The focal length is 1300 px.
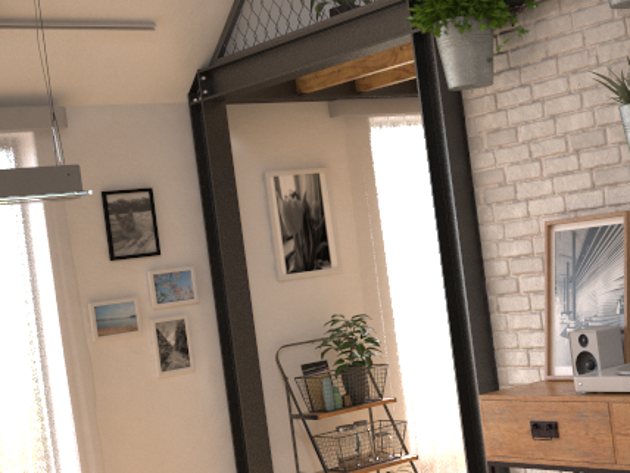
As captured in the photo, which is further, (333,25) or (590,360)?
(333,25)

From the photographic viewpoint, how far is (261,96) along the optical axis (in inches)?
270

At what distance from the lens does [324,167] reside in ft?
23.6

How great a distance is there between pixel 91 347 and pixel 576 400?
2917mm

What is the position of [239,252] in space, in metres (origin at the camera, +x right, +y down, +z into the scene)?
(-0.37, 0.08, 6.65)

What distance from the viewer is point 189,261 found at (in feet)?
21.9

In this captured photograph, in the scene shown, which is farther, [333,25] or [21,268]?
[21,268]

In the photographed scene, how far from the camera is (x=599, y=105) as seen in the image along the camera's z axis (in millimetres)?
4531

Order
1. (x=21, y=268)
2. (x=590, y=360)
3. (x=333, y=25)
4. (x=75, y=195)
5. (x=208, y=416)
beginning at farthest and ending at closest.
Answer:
(x=208, y=416)
(x=21, y=268)
(x=333, y=25)
(x=75, y=195)
(x=590, y=360)

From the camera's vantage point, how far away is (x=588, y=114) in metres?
4.58

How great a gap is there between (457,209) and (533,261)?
39 centimetres

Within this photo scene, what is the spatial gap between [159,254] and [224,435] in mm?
976

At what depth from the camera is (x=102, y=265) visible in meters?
6.42

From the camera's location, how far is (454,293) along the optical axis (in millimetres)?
5211

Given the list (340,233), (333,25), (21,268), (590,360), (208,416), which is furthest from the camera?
(340,233)

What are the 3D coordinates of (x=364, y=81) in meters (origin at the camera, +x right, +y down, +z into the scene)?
(0.27, -0.84, 7.14)

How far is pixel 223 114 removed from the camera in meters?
6.66

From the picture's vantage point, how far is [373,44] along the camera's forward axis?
542 centimetres

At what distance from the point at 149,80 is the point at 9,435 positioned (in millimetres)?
1799

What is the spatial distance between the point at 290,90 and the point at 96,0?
4.30 ft

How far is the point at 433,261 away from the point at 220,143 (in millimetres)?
1542

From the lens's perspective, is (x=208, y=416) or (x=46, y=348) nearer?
(x=46, y=348)

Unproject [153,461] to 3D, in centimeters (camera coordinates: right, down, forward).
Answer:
(-77, 109, 648)
